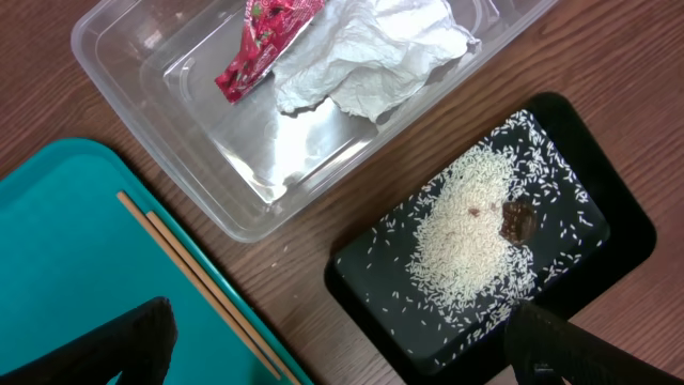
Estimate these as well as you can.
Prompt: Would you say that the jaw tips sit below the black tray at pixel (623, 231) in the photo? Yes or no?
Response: Yes.

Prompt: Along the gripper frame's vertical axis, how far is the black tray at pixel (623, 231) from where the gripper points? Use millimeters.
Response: Down by 110 mm.

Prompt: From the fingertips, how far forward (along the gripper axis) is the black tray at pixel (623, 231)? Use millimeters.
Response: Approximately 228 mm.

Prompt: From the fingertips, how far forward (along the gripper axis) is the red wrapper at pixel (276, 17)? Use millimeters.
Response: Approximately 247 mm.

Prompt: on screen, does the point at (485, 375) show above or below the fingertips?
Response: Below.

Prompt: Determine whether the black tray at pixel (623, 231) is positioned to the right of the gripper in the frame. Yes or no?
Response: Yes.

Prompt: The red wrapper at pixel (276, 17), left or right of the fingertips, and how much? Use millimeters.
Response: Left by 54 mm.

